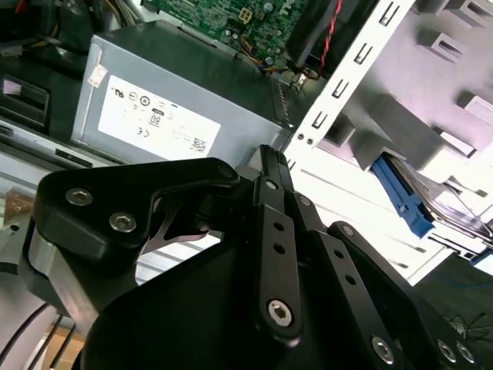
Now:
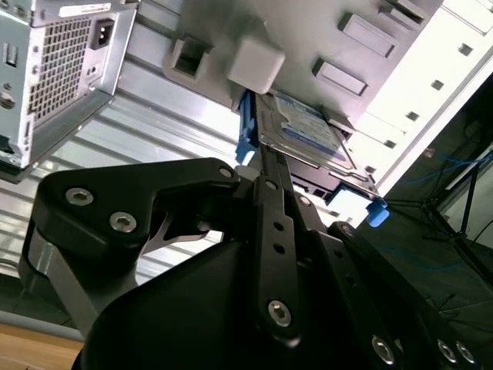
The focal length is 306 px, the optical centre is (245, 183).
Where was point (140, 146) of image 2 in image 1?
hidden
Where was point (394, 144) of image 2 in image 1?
[486, 194]
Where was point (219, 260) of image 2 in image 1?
on the gripper
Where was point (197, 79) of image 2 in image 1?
[341, 147]
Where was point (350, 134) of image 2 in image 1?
[461, 191]
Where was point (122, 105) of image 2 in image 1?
hidden
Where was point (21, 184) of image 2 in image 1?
hidden
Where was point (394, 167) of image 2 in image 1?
[483, 213]
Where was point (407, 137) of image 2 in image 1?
out of view
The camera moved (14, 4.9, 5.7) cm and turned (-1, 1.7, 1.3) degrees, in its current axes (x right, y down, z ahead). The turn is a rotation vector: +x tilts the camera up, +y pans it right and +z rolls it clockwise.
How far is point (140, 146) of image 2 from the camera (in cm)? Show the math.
In image 1: hidden, so can't triangulate
Estimated depth ≈ 37.0 cm
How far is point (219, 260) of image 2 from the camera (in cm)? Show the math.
In image 1: it moves with the camera, so can't triangulate
Estimated depth ≈ 8.1 cm
